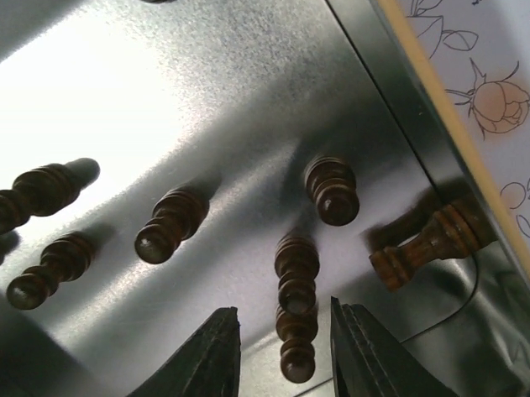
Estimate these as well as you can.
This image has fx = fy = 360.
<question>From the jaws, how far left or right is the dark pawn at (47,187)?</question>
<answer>From here, 7.8 centimeters left.</answer>
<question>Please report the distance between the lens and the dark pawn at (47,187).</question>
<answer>The depth is 11.2 centimeters.</answer>
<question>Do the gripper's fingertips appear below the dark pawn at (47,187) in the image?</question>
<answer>Yes.</answer>
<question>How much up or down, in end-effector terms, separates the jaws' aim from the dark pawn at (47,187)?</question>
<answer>It's 2.7 centimeters up.</answer>
